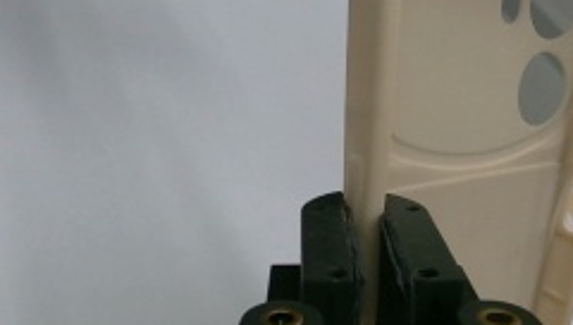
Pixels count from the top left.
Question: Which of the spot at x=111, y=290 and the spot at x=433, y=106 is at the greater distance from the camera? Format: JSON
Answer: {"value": "spot at x=111, y=290"}

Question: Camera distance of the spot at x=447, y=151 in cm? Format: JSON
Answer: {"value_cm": 12.2}

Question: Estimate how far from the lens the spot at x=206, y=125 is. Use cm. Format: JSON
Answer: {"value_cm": 29.0}

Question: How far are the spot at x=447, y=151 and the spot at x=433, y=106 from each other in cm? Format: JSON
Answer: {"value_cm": 1.2}

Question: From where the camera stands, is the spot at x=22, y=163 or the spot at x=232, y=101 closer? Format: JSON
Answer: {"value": "spot at x=22, y=163"}

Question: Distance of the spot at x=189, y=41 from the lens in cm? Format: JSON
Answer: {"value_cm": 34.0}

